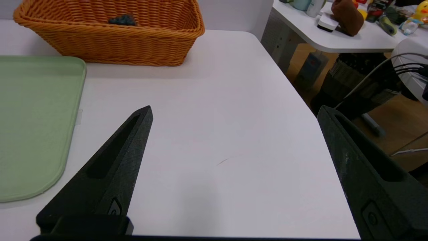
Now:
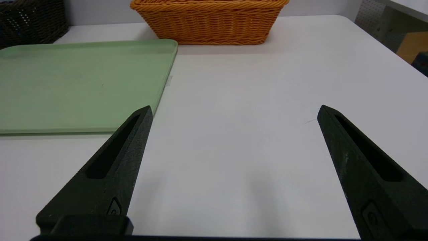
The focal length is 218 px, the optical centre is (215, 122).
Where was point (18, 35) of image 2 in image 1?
out of view
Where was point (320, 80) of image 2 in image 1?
[232, 112]
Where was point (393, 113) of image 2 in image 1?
[284, 145]
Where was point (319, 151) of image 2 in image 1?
[230, 191]
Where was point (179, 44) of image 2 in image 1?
[87, 62]
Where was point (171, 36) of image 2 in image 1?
[76, 54]
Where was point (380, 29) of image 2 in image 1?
[281, 39]
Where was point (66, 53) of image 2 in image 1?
out of view
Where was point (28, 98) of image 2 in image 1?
out of view
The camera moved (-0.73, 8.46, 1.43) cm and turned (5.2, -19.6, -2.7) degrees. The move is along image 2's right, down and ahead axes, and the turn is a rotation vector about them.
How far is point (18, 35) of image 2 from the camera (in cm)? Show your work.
In image 1: out of view, so can't triangulate
Estimated depth ≈ 45.6 cm
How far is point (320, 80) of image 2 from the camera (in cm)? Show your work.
In image 1: (232, 112)
Lens distortion: small
Without the rotation = (232, 112) rotated by (-5.2, 19.6, 2.7) degrees = (312, 135)
Shift in y = 135 − 80 = 55 px
Pixels from centre = 135 − 122 = 13 px
Depth = (focal length × move down − pixels from centre × move ahead) / shift = (218 × 8.46 − 13 × 1.43) / 55 = (1844.28 − 18.59) / 55 = 1825.69 / 55 = 33.2 cm
